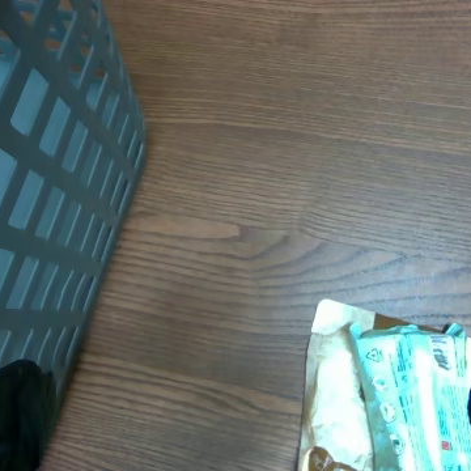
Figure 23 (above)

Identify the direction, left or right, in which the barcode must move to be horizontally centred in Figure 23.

left

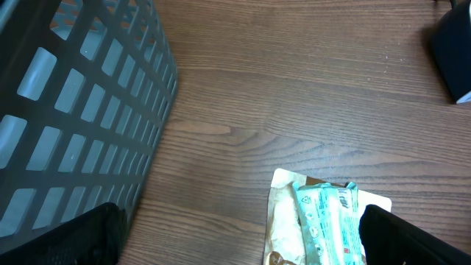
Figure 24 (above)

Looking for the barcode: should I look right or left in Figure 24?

right

